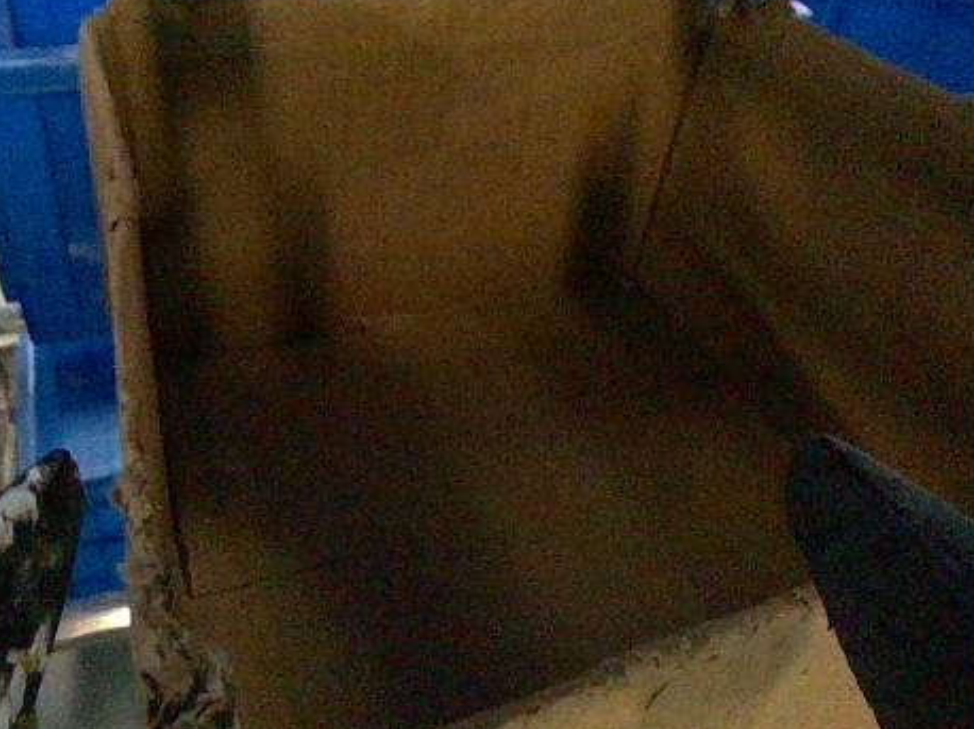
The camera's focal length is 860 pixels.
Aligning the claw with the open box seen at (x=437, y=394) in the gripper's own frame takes 3cm right and 21cm down.
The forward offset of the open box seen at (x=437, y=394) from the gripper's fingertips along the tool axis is 28cm.
